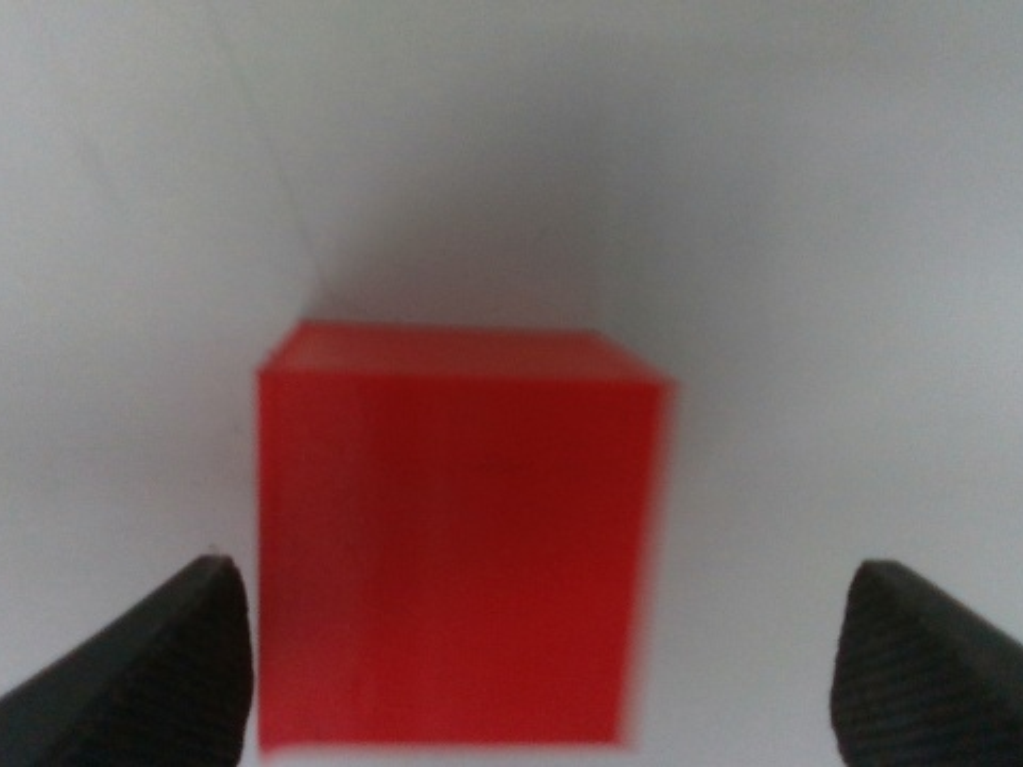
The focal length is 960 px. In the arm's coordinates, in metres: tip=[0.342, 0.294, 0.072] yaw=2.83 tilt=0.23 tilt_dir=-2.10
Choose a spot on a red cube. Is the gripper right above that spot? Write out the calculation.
Red cube: at (459, 542)
Spot straight below the gripper: (529, 597)
Offset right in the picture ~ -0.009 m
Offset up in the picture ~ 0.009 m
Picture right, in the arm's axes = (cos(yaw), sin(yaw)) = (cos(2.83), sin(2.83)) = (-0.952, 0.307)
Picture up, in the arm's axes = (-sin(yaw), cos(yaw)) = (-0.307, -0.952)
Move = offset right * picture right + offset up * picture up = -0.009 * (-0.952, 0.307) + 0.009 * (-0.307, -0.952) = (0.006, -0.011) m
Goal = tip + move = (0.342, 0.294) + (0.006, -0.011) = (0.348, 0.283) m
Distance to move = sqrt(0.006**2 + (-0.011)**2) = 0.013 m
Lined up (within 0.02 m)? 0.013 < 0.02, so yes
